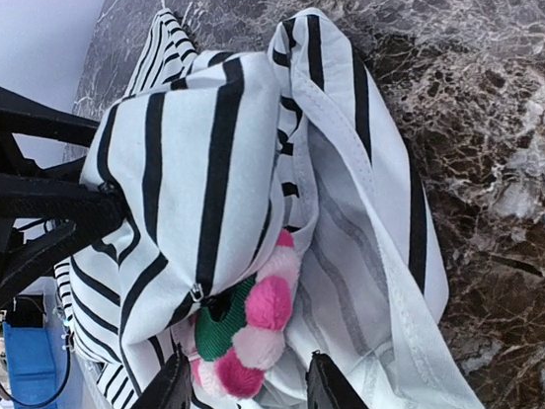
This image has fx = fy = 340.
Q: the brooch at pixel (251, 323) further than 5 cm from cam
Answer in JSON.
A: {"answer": true}
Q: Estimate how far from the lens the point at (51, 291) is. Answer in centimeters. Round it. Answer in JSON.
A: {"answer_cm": 58}
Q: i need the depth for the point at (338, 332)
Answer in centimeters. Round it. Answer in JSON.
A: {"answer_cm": 12}
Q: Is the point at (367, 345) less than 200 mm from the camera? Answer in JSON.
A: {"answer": true}
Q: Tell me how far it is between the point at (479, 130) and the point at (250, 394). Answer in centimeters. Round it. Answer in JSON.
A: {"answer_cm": 11}
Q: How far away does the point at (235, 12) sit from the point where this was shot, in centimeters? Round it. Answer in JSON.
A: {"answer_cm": 19}
